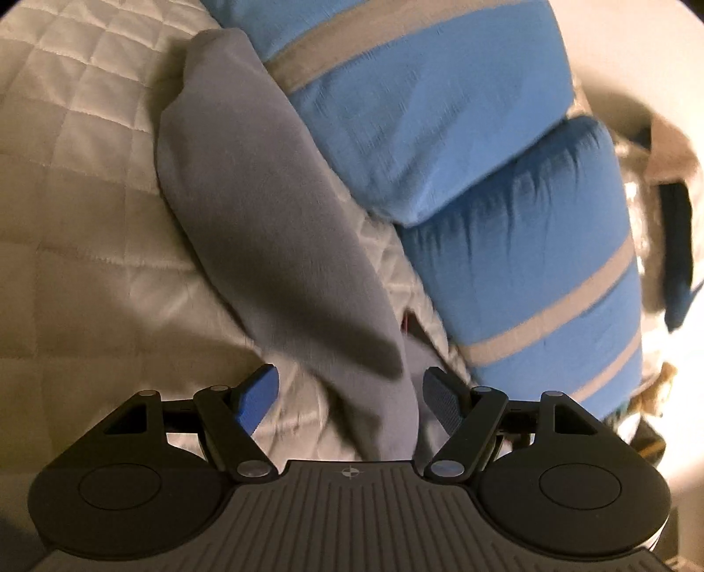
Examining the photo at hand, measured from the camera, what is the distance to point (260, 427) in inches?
5.67

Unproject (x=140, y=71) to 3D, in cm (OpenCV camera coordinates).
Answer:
(-13.9, -14.8, 14.4)

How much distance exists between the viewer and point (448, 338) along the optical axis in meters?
0.418

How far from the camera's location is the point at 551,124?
29.2 cm

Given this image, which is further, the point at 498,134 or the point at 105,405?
the point at 498,134

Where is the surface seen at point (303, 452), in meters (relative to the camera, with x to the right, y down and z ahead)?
(-0.025, 0.084, 0.161)

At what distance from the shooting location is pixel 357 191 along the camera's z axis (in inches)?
12.09

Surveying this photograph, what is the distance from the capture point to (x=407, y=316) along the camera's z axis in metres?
0.312

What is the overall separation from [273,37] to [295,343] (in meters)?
0.260

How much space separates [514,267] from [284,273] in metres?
0.290

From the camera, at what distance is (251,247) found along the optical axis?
0.145 metres

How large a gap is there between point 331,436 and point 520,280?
0.285 metres

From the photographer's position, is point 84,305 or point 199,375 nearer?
point 84,305

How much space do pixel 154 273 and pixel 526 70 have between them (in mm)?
357

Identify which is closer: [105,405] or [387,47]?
[105,405]

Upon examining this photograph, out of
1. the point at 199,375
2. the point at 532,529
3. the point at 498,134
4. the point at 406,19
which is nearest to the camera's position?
the point at 532,529

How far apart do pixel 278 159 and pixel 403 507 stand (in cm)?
14.3

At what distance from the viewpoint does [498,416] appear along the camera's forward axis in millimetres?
79

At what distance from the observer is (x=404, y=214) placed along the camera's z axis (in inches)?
12.33

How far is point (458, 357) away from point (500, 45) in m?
0.381

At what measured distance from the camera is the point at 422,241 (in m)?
0.353

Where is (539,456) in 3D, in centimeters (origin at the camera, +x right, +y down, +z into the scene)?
(4.3, 3.7, 5.9)

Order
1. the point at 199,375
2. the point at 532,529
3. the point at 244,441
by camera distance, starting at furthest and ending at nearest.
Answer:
1. the point at 199,375
2. the point at 244,441
3. the point at 532,529
